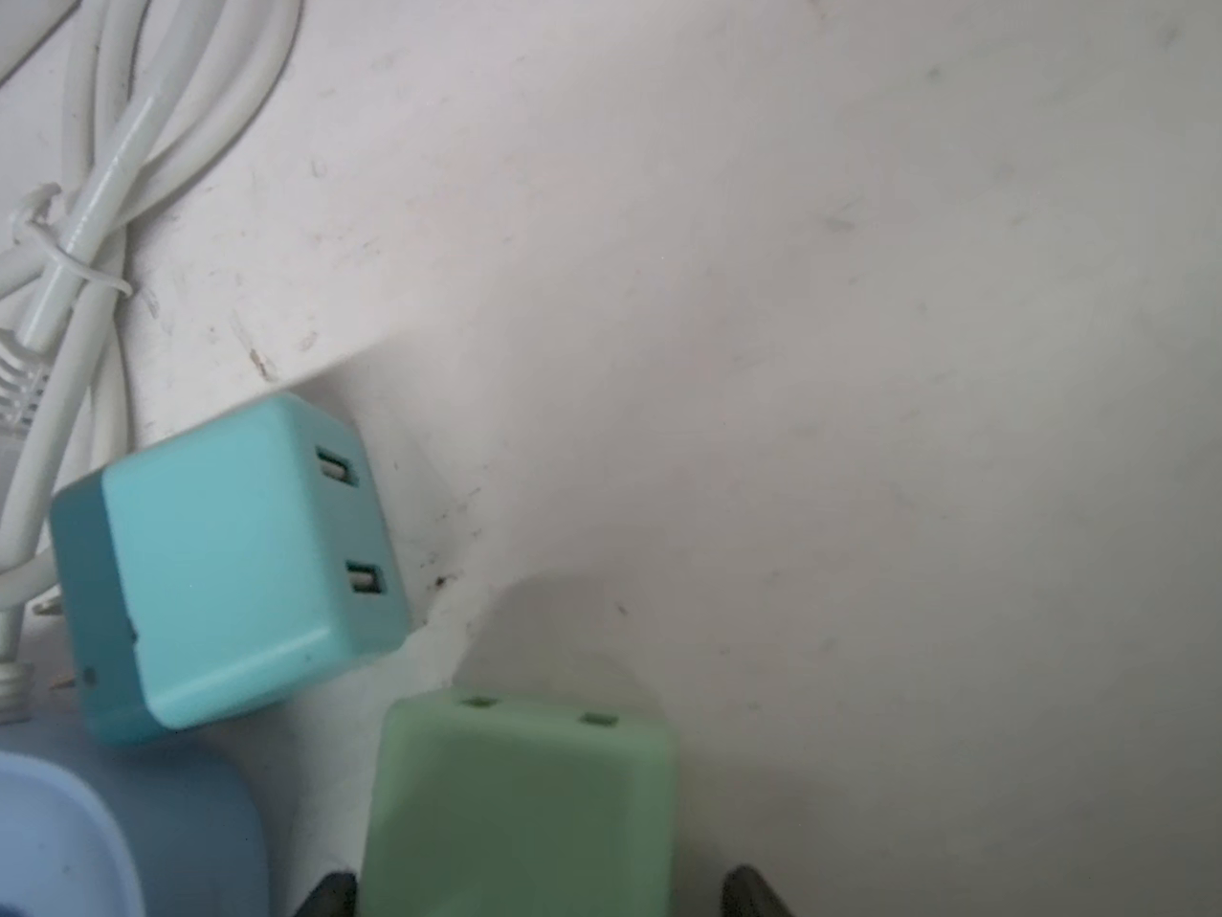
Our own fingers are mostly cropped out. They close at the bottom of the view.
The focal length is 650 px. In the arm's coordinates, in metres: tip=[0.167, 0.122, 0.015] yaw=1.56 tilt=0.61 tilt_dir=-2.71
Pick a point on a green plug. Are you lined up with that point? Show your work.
Green plug: at (517, 834)
Where the gripper would land, going straight down: (532, 902)
Error right in the image ≈ 0.004 m
Error up in the image ≈ 0.015 m
Image right, in the arm's axes = (cos(yaw), sin(yaw)) = (cos(1.56), sin(1.56)) = (0.011, 1.000)
Image up, in the arm's axes = (-sin(yaw), cos(yaw)) = (-1.000, 0.011)
Move = error right × image right + error up × image up = 0.004 × (0.011, 1.000) + 0.015 × (-1.000, 0.011) = (-0.015, 0.004) m
New position = tip + move = (0.167, 0.122) + (-0.015, 0.004) = (0.152, 0.126) m
Distance to move = √((-0.015)² + 0.004²) = 0.016 m
Lined up (within 0.02 m)? 0.016 < 0.02, so yes
